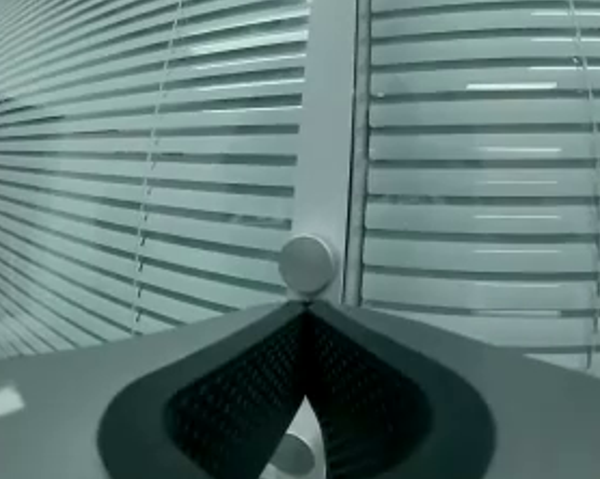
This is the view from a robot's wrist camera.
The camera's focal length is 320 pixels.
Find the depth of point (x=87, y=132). 12.1 in
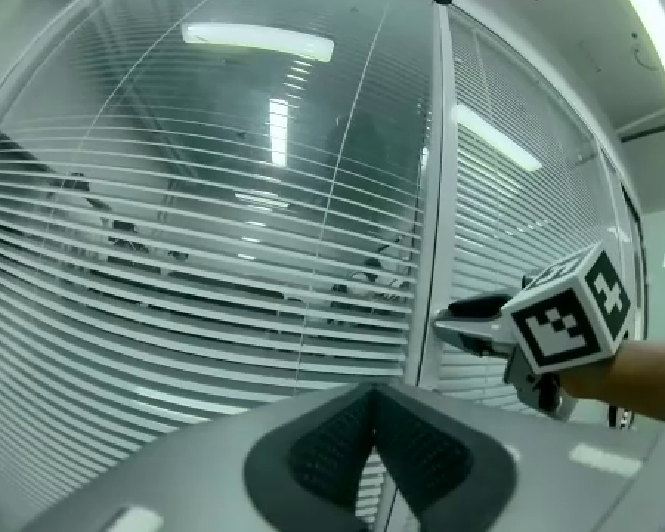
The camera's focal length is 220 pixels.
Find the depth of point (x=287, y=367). 10.0 in
